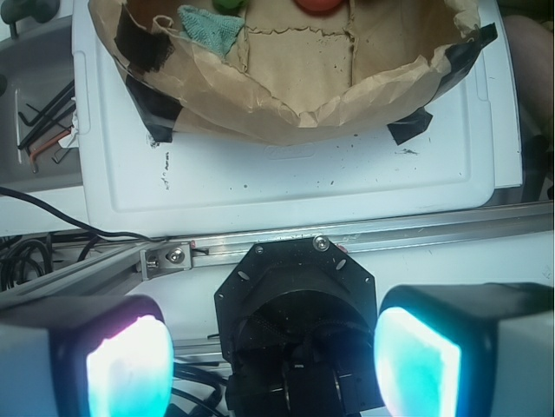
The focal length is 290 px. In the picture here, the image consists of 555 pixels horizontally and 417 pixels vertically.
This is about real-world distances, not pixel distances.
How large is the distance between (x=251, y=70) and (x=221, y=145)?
0.276 ft

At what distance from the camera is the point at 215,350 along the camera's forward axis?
0.326m

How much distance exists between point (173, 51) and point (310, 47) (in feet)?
0.521

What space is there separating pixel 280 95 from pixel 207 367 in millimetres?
306

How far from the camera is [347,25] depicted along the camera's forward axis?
26.6cm

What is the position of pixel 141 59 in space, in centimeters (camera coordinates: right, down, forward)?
(-7.3, -9.2, 16.6)

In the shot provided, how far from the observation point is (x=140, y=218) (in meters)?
0.317

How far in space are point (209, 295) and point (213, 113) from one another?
21.7cm

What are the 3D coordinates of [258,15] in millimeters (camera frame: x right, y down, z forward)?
(-5, -189, 265)

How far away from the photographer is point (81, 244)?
34.0 cm

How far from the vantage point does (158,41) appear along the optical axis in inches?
6.16

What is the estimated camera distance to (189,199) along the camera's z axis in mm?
317

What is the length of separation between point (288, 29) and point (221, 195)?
0.179 m

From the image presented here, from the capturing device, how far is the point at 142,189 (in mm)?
319

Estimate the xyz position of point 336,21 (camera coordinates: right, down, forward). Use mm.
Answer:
(71, -184, 266)

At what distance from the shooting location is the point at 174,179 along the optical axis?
31.7 cm

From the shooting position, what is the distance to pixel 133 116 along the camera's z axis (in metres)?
0.315

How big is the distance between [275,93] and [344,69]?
0.071m
